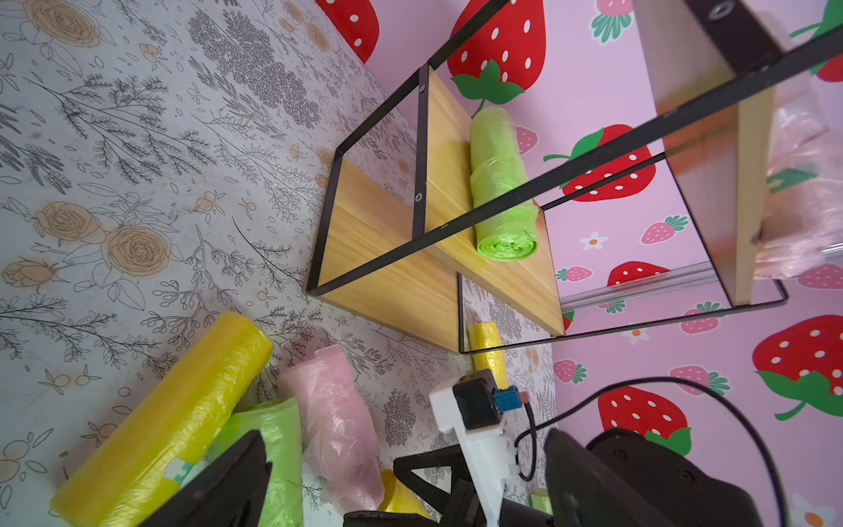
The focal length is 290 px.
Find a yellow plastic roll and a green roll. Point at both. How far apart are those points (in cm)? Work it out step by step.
Yellow plastic roll: pixel (133, 474), depth ≈ 17.0 cm
Green roll: pixel (507, 235), depth ≈ 24.4 cm
Difference across the image ≈ 27.9 cm
Depth difference = 24.4 − 17.0 = 7.4 cm
Total distance = √(difference across the image² + depth difference²) = √(27.9² + 7.4²) = 28.9 cm
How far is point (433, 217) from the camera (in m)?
0.225
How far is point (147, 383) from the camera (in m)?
0.215
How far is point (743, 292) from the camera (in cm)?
26.2
